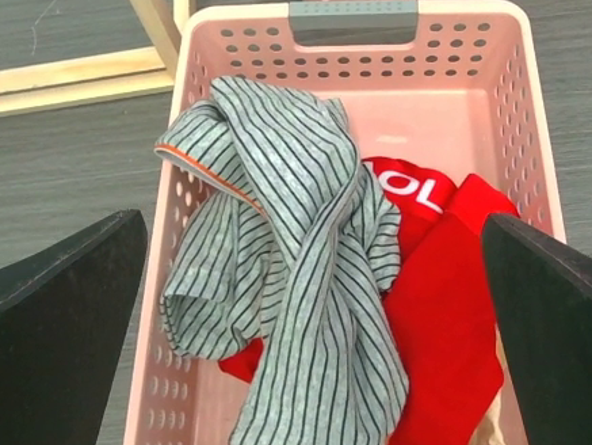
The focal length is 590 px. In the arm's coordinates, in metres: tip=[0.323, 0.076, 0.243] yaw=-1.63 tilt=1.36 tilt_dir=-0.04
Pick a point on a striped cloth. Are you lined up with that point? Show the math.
Striped cloth: at (329, 365)
Where the gripper would land, going straight down: (339, 333)
Gap right in the image: about -0.004 m
Gap up in the image: about -0.014 m
Image right, in the arm's axes = (cos(yaw), sin(yaw)) = (cos(-1.63), sin(-1.63)) = (-0.059, -0.998)
Image up, in the arm's axes = (-sin(yaw), cos(yaw)) = (0.998, -0.059)
Move = gap right * image right + gap up * image up = -0.004 * (-0.059, -0.998) + (-0.014) * (0.998, -0.059) = (-0.014, 0.005) m
Goal = tip + move = (0.323, 0.076) + (-0.014, 0.005) = (0.309, 0.081) m
Distance to move = sqrt((-0.014)^2 + 0.005^2) = 0.015 m
Lined up (within 0.02 m)? 0.015 < 0.02, so yes
